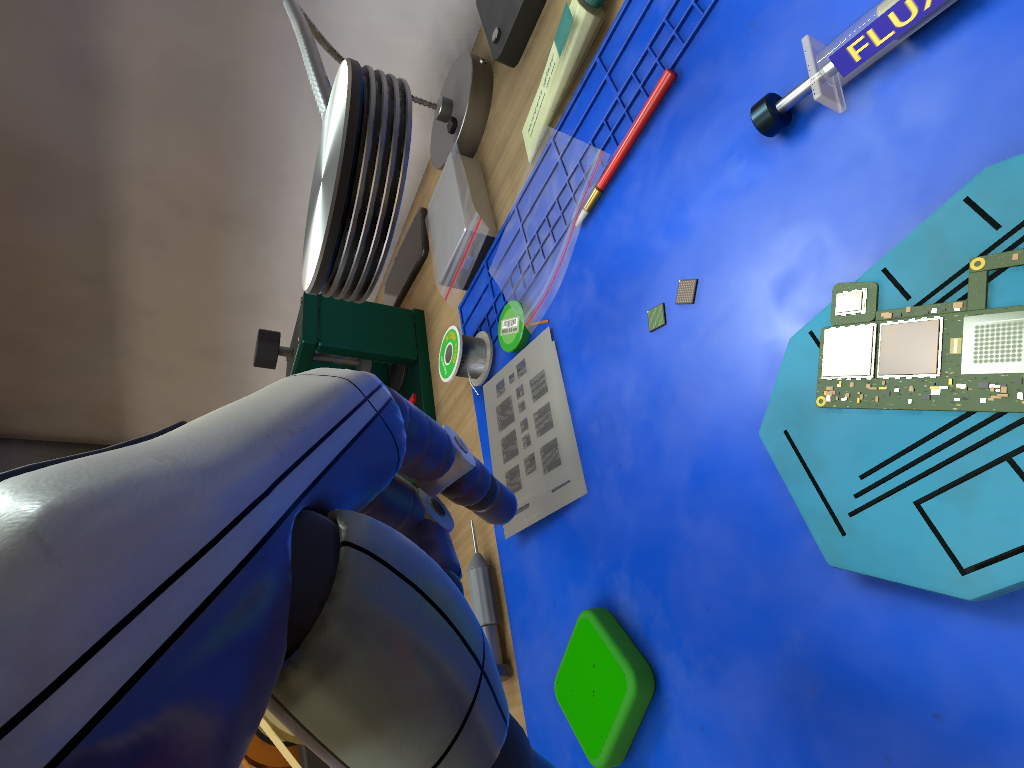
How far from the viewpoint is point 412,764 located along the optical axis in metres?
0.078

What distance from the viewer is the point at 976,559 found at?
0.452 ft

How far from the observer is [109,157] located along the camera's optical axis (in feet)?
2.000

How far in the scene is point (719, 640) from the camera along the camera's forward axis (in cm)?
21.3

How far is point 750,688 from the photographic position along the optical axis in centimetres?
19.9

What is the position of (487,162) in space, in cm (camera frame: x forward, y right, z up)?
(50.5, -2.2, 19.8)

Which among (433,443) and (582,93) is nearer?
(433,443)

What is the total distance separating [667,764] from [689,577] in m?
0.076

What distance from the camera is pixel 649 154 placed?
0.954 feet

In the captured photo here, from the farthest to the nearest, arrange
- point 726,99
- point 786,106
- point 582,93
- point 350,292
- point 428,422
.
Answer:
1. point 582,93
2. point 726,99
3. point 786,106
4. point 428,422
5. point 350,292

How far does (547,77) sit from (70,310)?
0.738 metres

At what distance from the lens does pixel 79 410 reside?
93.3 centimetres

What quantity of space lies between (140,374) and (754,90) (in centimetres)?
95.6

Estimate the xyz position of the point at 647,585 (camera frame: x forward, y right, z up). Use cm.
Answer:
(25.1, 6.0, -9.0)

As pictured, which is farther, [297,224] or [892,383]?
[297,224]

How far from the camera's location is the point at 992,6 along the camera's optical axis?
0.159 metres

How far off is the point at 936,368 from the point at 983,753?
96 millimetres

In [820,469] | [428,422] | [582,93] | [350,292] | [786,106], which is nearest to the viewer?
[350,292]

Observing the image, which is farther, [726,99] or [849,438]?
[726,99]

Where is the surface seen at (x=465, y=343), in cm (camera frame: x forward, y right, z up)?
(42.6, -3.5, 3.1)

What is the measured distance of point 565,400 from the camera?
0.330m

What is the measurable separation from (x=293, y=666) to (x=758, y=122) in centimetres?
22.9

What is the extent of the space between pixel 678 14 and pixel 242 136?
1.674 ft
